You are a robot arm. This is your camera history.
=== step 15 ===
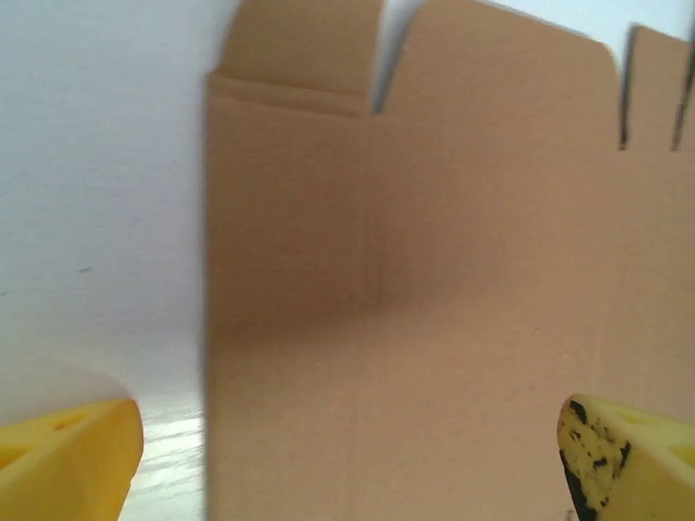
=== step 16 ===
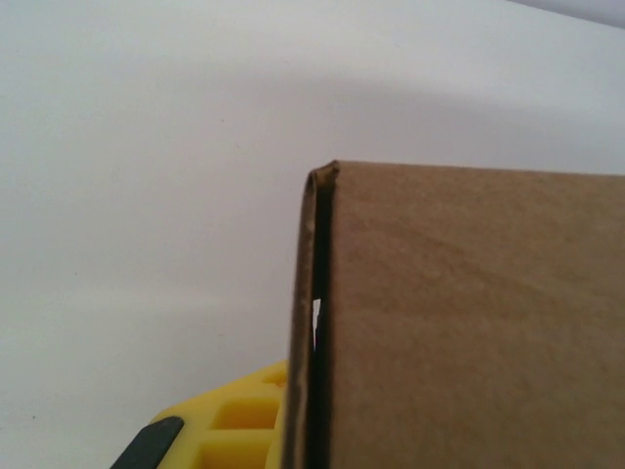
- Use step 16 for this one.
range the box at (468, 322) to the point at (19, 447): 23 cm
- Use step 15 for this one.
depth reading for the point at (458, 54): 12 cm
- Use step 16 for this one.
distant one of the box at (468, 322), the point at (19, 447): the point at (19, 447)
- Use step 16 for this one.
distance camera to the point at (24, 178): 24 cm
